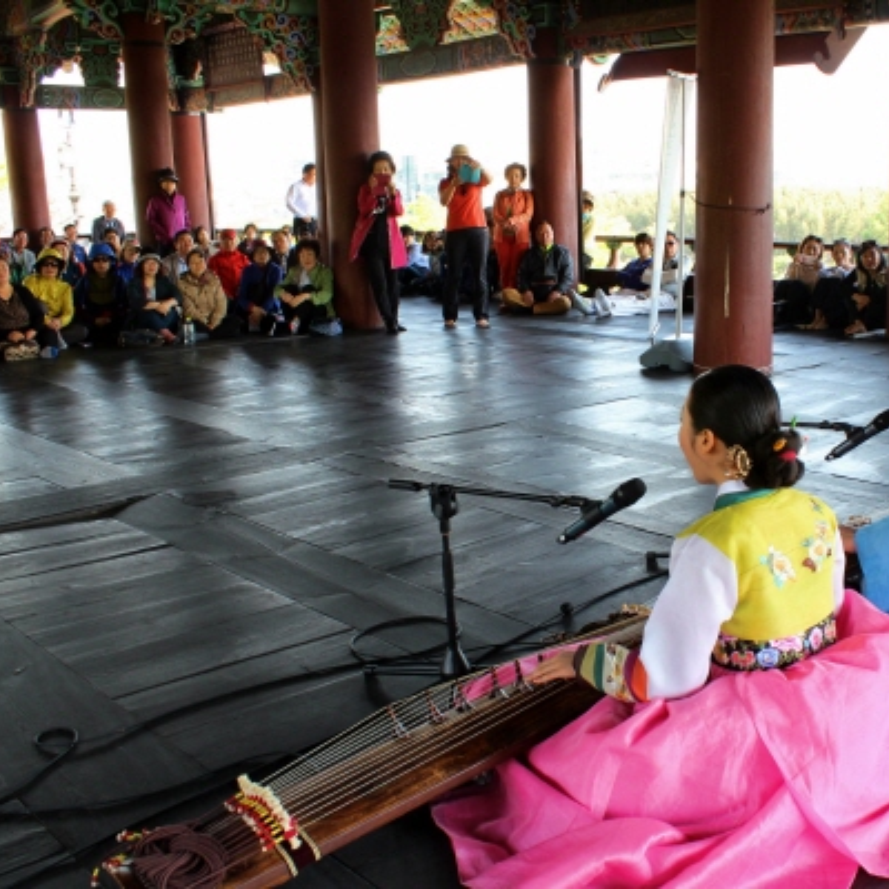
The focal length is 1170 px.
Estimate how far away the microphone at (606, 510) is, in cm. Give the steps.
Opposite edges: (557, 540), (644, 482)
Physical span across the line of sight ≈ 17.7 cm
Span in pixels = √((644 − 557)² + (540 − 482)²) = 105 px
Depth = focal length × physical span / span in pixels = 1170 × 17.7 / 105 = 197.2 cm
